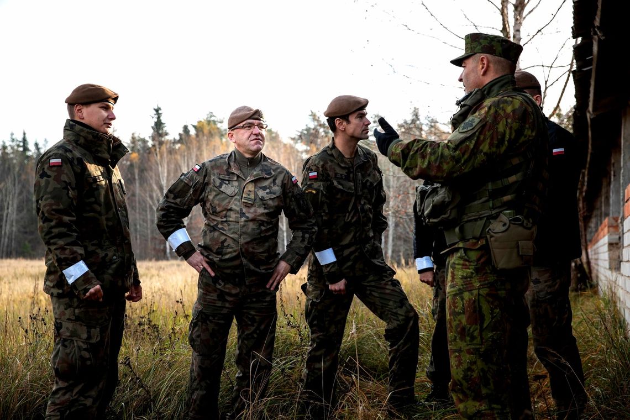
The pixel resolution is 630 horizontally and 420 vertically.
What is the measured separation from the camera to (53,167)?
3.09m

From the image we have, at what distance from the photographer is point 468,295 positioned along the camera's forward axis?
2609 mm

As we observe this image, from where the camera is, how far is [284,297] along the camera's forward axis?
22.4 feet

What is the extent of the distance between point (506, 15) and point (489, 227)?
5.49 m

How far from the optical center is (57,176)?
309cm

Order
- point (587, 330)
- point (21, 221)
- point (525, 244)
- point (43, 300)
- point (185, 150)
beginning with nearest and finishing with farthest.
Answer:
1. point (525, 244)
2. point (587, 330)
3. point (43, 300)
4. point (185, 150)
5. point (21, 221)

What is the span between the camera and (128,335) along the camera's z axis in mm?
5059

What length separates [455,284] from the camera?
2.68 m

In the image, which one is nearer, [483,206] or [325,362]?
[483,206]

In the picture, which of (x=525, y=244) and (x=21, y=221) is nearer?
(x=525, y=244)

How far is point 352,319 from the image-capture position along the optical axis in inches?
221

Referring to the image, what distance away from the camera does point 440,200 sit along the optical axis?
2773 mm

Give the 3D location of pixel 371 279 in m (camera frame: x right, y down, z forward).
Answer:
(0.43, 0.54, 4.02)

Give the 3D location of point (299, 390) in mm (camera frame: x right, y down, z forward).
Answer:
(-115, 1320, 3836)

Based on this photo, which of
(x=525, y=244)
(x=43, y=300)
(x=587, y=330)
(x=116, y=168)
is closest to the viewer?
(x=525, y=244)

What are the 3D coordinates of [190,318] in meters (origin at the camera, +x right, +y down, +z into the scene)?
(-1.38, 1.20, 5.80)

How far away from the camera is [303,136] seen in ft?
133

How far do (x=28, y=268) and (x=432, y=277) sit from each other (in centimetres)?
1704

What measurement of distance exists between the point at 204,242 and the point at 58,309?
3.34 ft

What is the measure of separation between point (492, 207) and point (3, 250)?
50.7 meters

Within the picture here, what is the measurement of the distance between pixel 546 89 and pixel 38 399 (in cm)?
747

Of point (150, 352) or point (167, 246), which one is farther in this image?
point (167, 246)

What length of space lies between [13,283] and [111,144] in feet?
30.1
